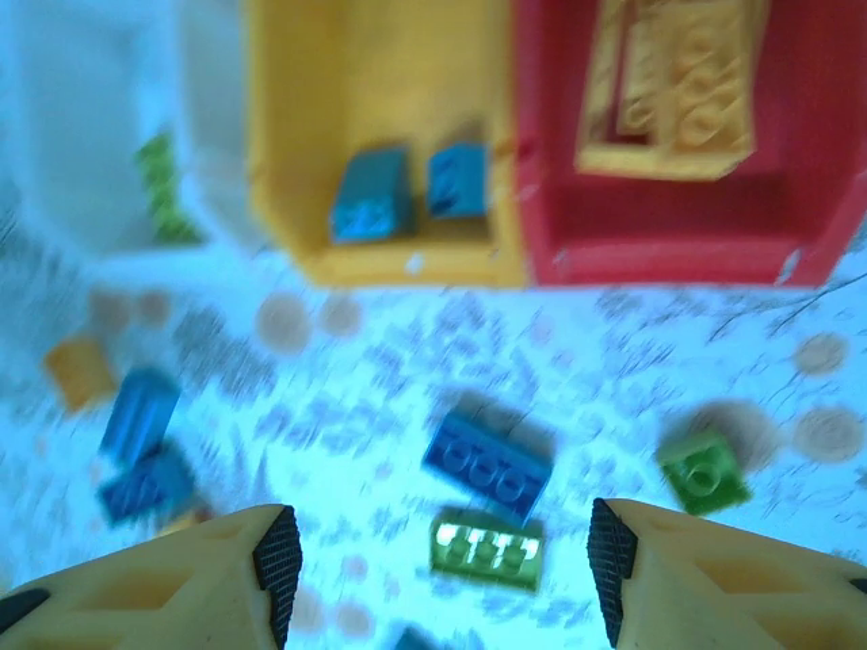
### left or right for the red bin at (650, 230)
right

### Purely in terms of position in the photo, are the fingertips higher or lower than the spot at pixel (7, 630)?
higher

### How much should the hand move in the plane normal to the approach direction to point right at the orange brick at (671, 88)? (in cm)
9.5 right; 6.9 up

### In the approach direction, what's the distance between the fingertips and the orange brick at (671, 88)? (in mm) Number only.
164

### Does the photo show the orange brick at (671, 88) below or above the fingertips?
above

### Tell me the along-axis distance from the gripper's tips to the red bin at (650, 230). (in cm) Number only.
15.7

